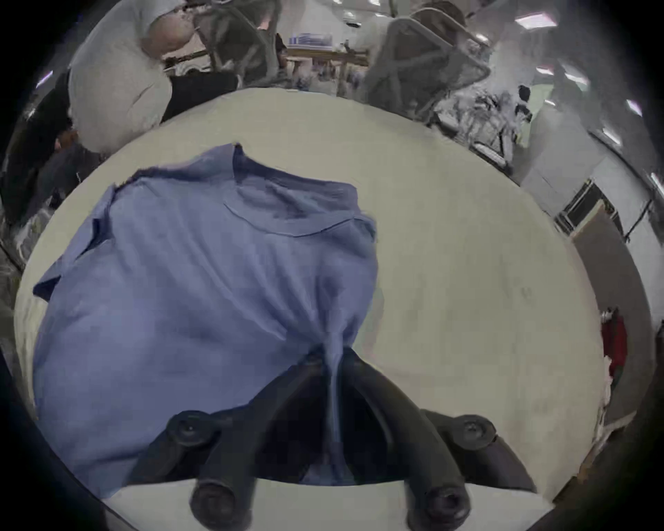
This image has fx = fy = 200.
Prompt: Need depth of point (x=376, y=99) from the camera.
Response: 715 mm

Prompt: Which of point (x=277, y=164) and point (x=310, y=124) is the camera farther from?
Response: Point (x=310, y=124)

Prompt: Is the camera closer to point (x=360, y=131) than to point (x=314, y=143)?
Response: No

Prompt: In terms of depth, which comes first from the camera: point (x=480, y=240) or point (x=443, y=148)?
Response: Point (x=480, y=240)

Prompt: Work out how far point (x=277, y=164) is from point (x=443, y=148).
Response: 520 mm

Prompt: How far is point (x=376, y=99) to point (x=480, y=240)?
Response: 909 mm

